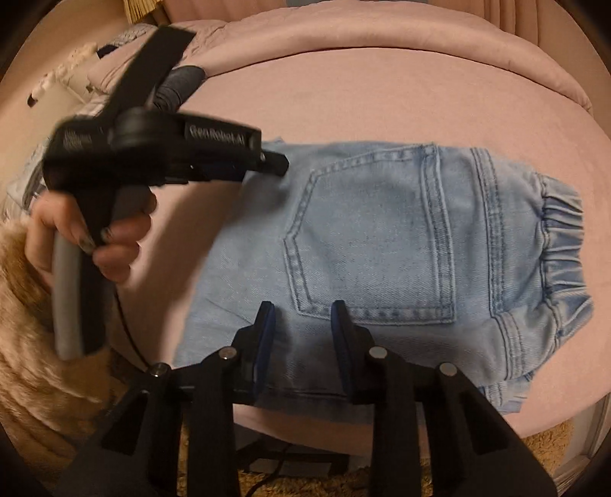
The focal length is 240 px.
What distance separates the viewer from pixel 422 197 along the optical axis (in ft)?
0.352

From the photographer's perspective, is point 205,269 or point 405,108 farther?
point 405,108

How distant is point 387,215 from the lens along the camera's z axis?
119mm

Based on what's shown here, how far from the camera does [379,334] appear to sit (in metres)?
0.110

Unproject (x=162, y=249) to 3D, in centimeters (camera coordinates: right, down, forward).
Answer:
(-15.0, 0.0, 21.0)

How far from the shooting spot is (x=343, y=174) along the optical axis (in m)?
0.141

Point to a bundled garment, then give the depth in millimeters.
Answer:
(179, 86), 422 millimeters

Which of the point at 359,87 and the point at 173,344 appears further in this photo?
the point at 359,87

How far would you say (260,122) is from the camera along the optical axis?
11.02 inches

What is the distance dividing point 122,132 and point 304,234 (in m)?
0.117

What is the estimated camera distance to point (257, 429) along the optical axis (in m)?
0.116

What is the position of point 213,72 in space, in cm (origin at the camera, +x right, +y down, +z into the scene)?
(-27.8, -52.7, 50.4)

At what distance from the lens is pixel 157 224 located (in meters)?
0.232

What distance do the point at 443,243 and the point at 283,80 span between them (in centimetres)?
41.5

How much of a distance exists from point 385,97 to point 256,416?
0.366 metres

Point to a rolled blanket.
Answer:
[382,34]

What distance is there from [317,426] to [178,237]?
0.675 feet

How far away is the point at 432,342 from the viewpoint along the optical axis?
98mm

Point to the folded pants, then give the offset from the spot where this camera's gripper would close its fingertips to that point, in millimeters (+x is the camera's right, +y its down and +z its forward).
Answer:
(401, 244), offset (47, -39, -17)

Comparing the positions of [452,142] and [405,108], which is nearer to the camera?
[452,142]

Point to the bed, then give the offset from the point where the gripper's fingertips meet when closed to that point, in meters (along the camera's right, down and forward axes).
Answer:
[343, 99], offset (0.049, -0.238, 0.136)
